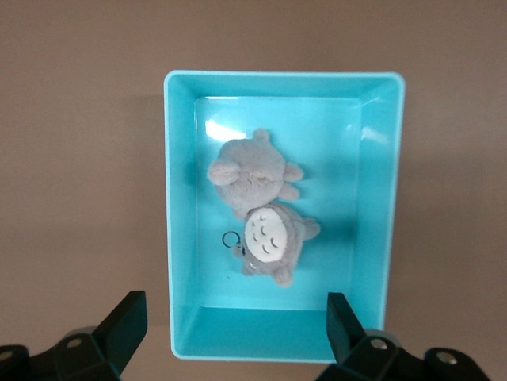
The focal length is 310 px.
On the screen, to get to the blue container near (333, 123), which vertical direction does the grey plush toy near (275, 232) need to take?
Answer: up
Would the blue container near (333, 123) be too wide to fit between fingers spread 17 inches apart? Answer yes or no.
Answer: no
